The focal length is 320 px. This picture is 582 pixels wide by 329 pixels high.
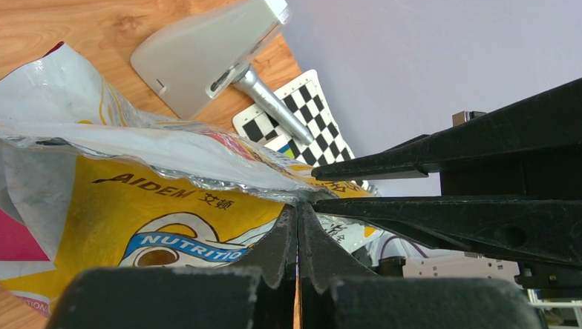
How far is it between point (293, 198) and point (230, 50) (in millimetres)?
273

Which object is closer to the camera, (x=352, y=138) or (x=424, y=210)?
(x=424, y=210)

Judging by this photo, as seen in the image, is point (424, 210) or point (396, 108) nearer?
point (424, 210)

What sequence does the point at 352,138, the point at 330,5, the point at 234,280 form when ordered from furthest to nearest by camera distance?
the point at 352,138 → the point at 330,5 → the point at 234,280

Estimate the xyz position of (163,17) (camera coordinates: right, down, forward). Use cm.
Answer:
(-18.4, -21.3, 47.0)

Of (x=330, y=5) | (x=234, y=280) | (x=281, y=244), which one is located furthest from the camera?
(x=330, y=5)

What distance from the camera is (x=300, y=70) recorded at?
0.740m

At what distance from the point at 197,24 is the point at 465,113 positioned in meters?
0.302

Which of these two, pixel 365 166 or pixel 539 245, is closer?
pixel 539 245

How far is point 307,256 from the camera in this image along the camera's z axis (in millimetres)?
84

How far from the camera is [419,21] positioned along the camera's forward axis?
0.646m

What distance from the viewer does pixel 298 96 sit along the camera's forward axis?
0.693 m

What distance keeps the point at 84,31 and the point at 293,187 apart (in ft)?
1.215

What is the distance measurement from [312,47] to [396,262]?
51.9 cm

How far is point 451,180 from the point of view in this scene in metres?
0.149

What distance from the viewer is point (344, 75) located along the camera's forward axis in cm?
77.0

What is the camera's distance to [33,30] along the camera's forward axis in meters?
0.335

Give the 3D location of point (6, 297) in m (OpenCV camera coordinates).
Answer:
(-0.234, 0.110, 0.268)

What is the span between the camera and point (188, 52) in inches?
14.83

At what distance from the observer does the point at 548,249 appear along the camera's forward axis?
10.3cm

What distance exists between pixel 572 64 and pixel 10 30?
0.834 metres

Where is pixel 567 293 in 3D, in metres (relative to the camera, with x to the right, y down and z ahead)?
(0.327, 0.152, 0.362)
